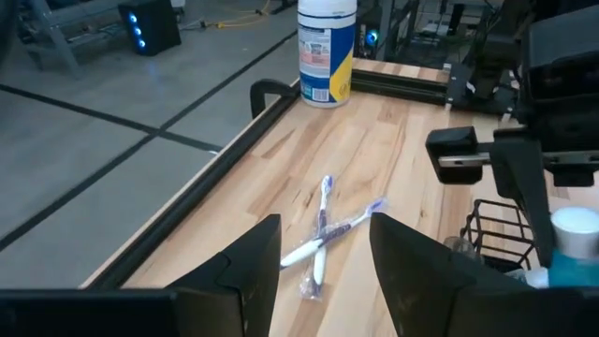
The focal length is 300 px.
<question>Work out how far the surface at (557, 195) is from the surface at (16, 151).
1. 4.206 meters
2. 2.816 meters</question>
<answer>2</answer>
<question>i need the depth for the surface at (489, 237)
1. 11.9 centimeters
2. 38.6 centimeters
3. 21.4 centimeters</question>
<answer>2</answer>
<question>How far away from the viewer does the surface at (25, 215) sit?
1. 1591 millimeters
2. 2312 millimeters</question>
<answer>1</answer>
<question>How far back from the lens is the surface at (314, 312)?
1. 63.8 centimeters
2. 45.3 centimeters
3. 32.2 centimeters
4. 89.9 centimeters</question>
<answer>3</answer>
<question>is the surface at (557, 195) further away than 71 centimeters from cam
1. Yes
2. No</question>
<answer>2</answer>
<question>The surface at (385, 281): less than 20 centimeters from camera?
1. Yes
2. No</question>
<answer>1</answer>
